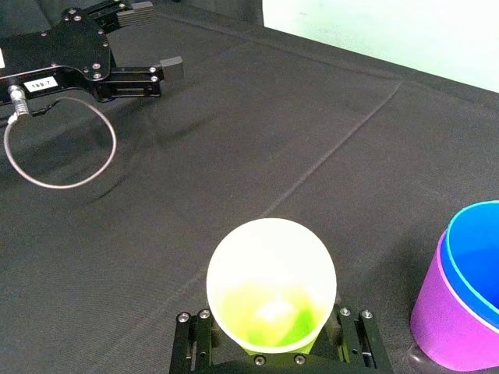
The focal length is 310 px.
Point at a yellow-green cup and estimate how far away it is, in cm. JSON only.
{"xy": [270, 280], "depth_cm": 17.9}
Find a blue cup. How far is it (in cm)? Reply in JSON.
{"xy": [470, 245], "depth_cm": 17.1}
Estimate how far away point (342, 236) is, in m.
0.249
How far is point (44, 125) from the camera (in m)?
0.401
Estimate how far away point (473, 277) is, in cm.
18.5
